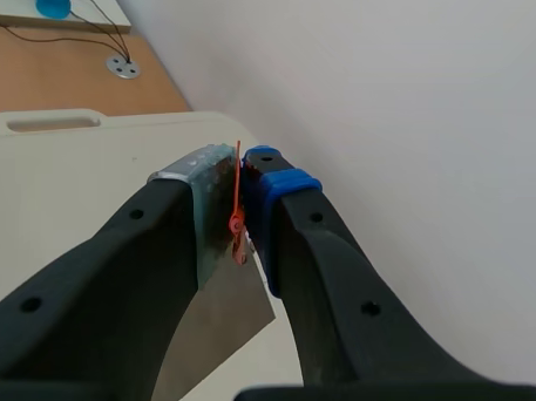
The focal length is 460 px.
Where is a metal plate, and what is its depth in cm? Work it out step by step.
Pixel: (122, 67)
Edge pixels: (105, 62), (140, 72)
Apparent size = sqrt((140 - 105)**2 + (72 - 62)**2) = 36 px
Physical size ~ 7.4 cm
Distance from the camera = focal length * physical size / apparent size = 460 * 7.4 / 36 = 94.6 cm
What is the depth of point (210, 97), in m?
0.967
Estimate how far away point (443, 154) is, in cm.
63.1
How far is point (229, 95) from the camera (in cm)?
92.6
